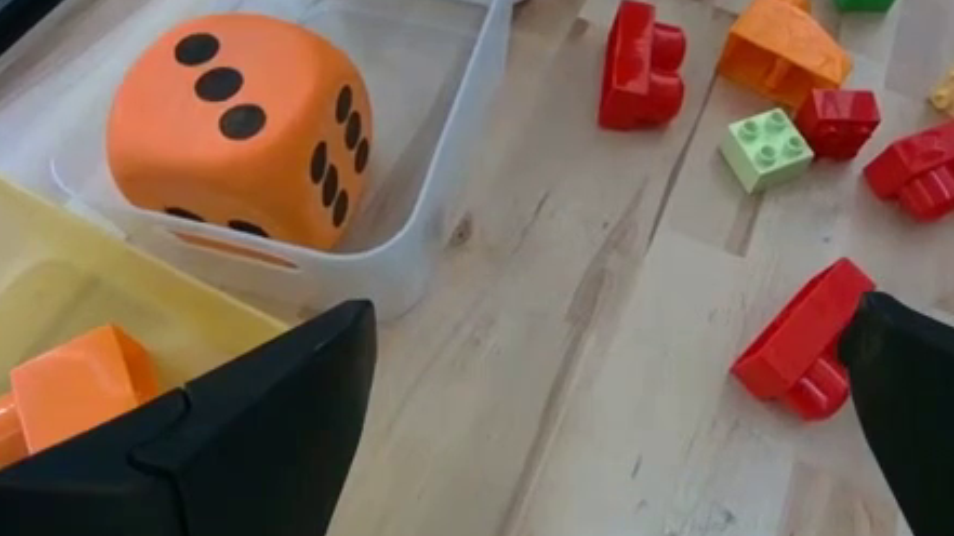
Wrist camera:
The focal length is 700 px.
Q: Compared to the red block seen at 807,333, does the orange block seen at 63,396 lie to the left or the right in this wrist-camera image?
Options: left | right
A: left
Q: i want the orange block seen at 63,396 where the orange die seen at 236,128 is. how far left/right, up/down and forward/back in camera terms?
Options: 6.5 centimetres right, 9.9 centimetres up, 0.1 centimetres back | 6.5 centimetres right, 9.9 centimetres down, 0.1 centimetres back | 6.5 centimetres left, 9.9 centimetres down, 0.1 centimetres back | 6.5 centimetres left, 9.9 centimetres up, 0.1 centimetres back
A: 6.5 centimetres right, 9.9 centimetres up, 0.1 centimetres back
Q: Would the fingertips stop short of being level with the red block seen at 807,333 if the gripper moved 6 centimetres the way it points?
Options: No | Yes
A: Yes
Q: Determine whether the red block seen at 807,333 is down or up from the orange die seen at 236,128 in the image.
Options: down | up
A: down
